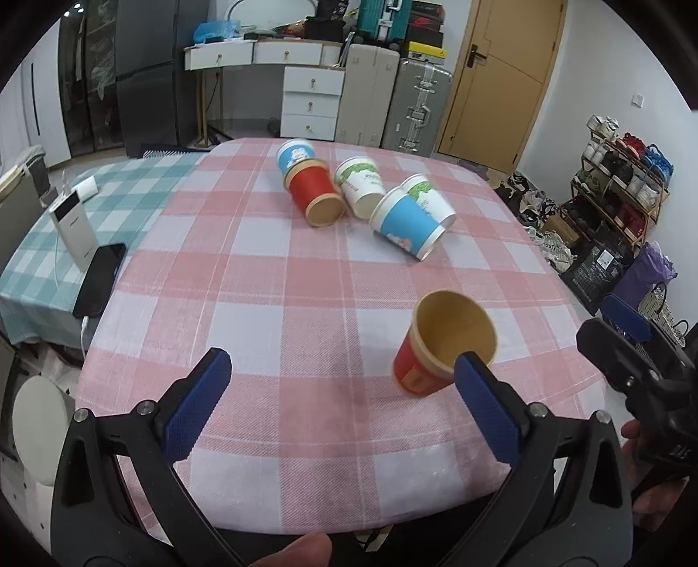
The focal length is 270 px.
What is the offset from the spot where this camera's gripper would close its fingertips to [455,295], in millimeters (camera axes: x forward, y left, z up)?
(70, -91, 20)

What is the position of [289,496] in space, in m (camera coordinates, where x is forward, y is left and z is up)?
(0.150, 0.040, -0.166)

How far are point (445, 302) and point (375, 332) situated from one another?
0.278 ft

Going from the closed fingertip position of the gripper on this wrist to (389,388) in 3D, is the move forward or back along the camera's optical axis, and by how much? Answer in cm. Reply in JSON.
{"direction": "forward", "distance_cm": 9.5}

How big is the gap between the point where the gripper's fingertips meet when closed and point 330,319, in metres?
0.138

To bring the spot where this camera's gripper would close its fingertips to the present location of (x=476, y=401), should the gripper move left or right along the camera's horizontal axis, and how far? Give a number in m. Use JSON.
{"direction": "right", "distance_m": 0.052}

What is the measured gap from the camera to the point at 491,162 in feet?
7.132

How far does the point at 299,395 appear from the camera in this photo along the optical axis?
0.690 feet

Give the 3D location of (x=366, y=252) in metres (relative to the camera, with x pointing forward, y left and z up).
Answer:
(0.345, -0.031, 0.031)

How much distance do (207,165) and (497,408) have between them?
563 mm

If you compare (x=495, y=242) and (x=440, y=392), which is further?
(x=495, y=242)

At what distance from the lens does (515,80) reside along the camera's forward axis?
5.015 ft

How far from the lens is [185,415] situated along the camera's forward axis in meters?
0.067

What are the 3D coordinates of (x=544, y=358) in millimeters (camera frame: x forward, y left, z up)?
(267, -265, -107)

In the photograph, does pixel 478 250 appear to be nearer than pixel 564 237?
Yes

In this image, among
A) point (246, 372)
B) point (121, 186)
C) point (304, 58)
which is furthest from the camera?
point (304, 58)

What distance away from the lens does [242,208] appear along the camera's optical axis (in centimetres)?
37.0

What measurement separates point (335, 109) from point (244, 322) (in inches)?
61.81

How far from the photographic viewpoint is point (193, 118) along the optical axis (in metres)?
1.460

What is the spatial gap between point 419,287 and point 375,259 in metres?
0.066

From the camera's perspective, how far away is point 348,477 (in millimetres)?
167

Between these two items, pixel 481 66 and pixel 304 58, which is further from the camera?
pixel 481 66

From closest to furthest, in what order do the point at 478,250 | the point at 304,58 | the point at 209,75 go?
the point at 478,250
the point at 304,58
the point at 209,75

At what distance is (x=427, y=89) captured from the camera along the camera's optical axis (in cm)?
127.1

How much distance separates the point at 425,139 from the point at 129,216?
1.650m

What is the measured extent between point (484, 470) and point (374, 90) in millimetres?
1710

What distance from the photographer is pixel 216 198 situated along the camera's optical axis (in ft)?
1.250
